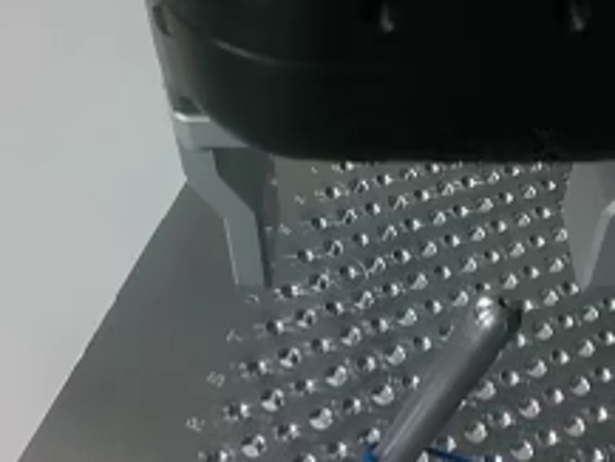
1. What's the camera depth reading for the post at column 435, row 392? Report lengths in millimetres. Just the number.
210
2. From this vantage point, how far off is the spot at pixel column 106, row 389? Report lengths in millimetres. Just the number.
322
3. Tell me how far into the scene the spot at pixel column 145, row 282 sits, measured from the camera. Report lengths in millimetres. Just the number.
353
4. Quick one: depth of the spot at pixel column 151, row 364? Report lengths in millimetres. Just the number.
332
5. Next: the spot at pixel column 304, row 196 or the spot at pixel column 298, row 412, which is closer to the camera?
spot at pixel column 298, row 412
